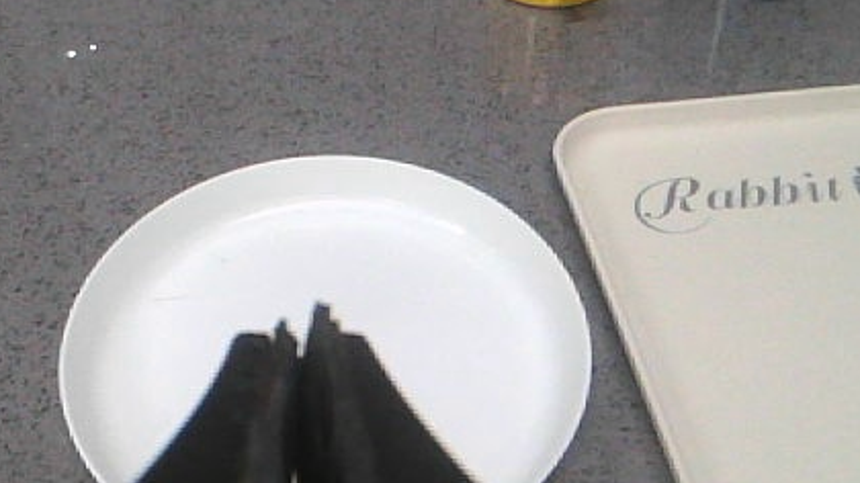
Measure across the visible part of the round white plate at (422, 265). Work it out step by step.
Actual size: about 18.5 cm
Edge pixels: (69, 321), (589, 337)
Size in pixels = sqrt((589 - 69)^2 + (337 - 321)^2) = 520 px
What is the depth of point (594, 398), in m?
0.35
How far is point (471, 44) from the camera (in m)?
0.52
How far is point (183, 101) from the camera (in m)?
0.49
